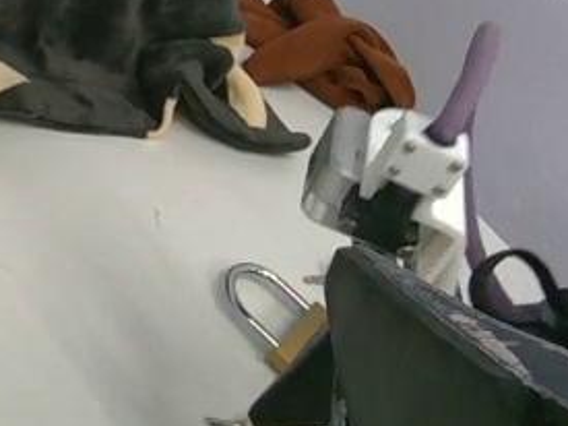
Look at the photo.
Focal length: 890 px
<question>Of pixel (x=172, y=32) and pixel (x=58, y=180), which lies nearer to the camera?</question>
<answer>That's pixel (x=58, y=180).</answer>
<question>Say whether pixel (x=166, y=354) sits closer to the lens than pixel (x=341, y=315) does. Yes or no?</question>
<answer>No.</answer>
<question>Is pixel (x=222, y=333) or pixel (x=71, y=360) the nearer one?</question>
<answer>Pixel (x=71, y=360), it seems.</answer>
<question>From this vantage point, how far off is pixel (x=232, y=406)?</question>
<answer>I'd say 47.6 cm.</answer>
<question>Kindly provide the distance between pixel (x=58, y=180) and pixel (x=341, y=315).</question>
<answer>approx 38.8 cm</answer>
